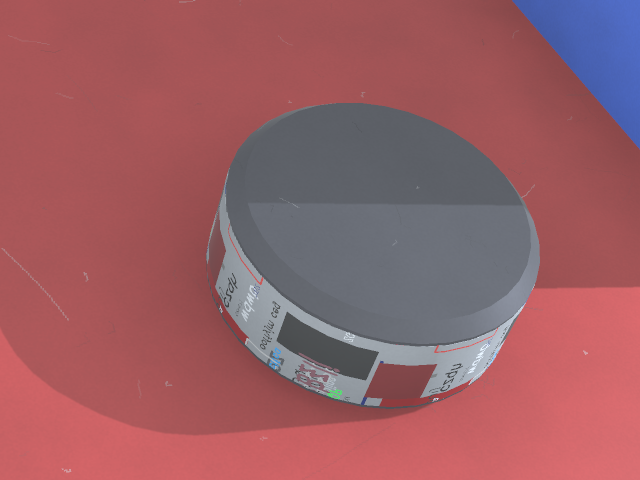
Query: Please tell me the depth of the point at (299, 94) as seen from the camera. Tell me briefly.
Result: The camera depth at the point at (299, 94) is 0.431 m.
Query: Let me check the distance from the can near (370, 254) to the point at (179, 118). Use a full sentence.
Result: A string stretched from the can near (370, 254) to the point at (179, 118) would measure 0.096 m.
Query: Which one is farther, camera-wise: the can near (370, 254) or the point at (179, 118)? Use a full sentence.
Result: Between the point at (179, 118) and the can near (370, 254), the one that lies farther from the camera is the point at (179, 118).
